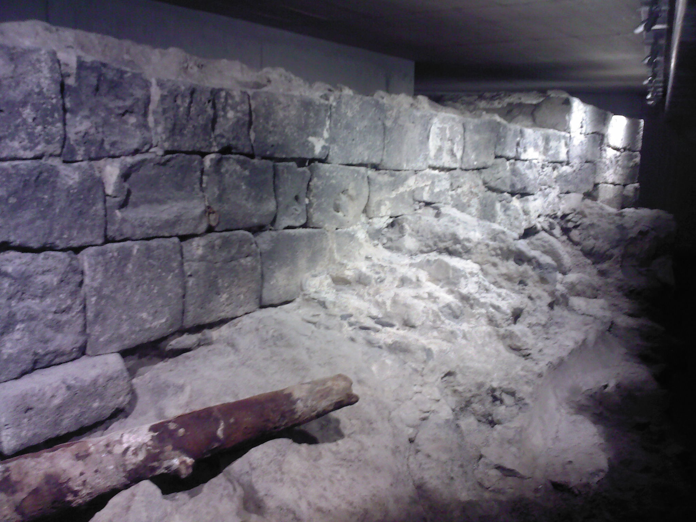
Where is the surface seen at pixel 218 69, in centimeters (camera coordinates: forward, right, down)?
(341, -87, -128)

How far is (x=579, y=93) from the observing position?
9.13m

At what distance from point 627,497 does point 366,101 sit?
314 cm

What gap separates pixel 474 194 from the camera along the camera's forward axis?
5.43 meters

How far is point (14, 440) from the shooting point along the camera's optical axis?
2.17 m

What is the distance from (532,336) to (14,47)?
346 cm

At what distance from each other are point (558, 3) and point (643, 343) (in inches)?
111

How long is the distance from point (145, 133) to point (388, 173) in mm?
2242

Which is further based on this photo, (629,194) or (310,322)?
(629,194)

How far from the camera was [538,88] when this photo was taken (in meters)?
7.79

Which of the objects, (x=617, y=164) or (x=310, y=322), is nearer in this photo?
(x=310, y=322)

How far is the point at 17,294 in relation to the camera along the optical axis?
226 centimetres

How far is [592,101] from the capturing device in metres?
9.66

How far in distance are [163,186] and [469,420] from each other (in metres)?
2.20

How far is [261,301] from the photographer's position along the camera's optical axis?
3428 mm

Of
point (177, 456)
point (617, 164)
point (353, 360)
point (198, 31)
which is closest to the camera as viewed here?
point (177, 456)

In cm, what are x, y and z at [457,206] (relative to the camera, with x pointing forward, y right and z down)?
(520, 113, -56)

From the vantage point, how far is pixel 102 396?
2.42m

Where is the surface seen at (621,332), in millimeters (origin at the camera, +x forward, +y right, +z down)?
(4395, 2370, 622)

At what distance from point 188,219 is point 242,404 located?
1165mm

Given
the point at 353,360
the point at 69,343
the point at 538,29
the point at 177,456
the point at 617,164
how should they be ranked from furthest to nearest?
the point at 617,164, the point at 538,29, the point at 353,360, the point at 69,343, the point at 177,456

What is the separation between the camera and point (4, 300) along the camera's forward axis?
222 centimetres

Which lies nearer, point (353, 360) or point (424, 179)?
point (353, 360)
